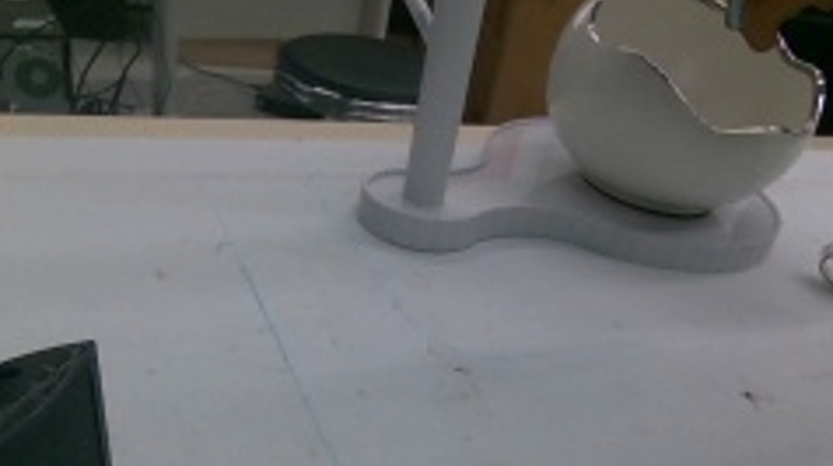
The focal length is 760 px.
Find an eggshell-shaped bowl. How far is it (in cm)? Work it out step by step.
Location: (687, 113)
Opposite edges: (576, 20), (770, 181)
Span in the image = √((770 − 576)² + (181 − 20)²) = 252 px
True span ≈ 12.2 cm
Depth = focal length × true span / span in the image = 760 × 12.2 / 252 = 36.8 cm
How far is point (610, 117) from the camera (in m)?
0.36
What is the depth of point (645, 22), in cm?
40.6
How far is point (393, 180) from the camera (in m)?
0.37
